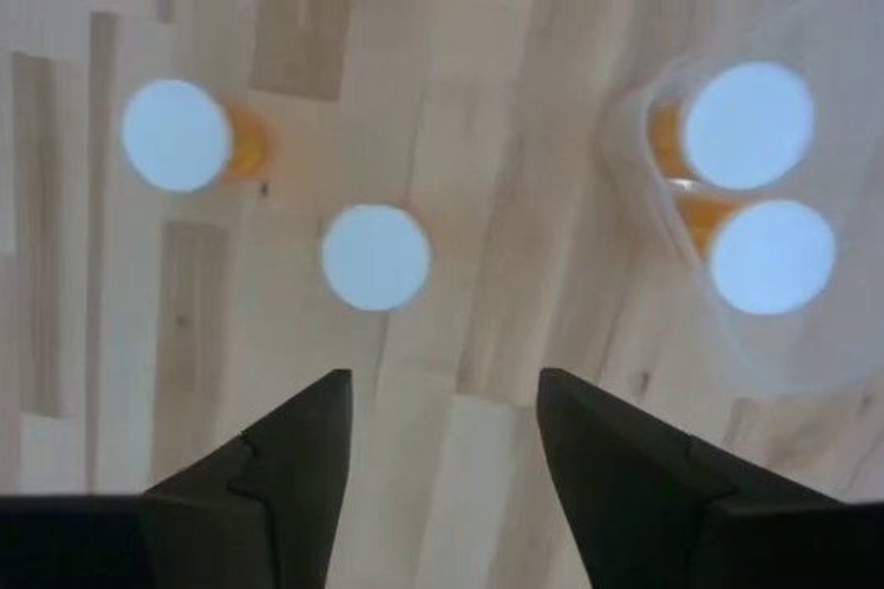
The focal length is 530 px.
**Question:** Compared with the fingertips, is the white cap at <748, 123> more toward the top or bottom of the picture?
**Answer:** The white cap at <748, 123> is nearer the top of the picture than the fingertips.

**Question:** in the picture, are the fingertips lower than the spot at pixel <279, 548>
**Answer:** No.

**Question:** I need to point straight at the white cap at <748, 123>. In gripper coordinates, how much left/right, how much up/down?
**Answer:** Aligning the claw with the white cap at <748, 123> in the end effector's frame takes 0.119 m right and 0.047 m up.

